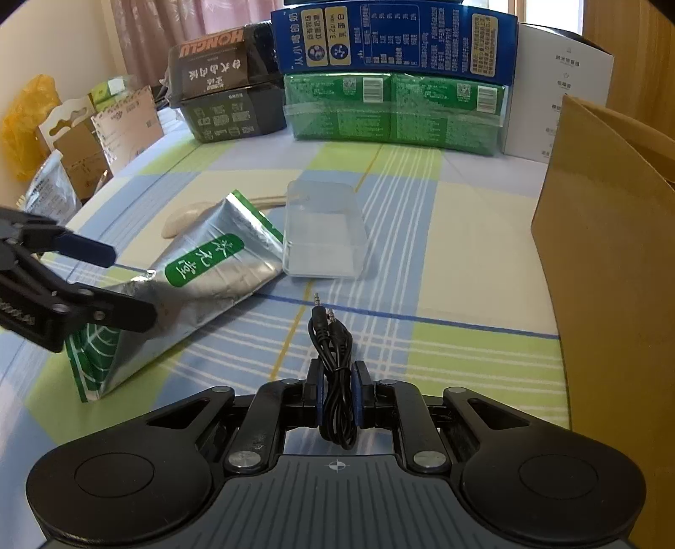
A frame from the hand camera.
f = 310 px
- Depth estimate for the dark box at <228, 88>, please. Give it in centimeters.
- about 33.5 cm
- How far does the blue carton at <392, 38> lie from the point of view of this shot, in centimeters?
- about 25.2 cm
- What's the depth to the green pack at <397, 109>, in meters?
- about 0.310 m
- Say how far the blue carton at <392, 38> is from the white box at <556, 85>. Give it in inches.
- about 7.6 in
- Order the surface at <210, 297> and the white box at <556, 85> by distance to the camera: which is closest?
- the surface at <210, 297>
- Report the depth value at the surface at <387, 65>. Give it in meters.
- about 0.279 m
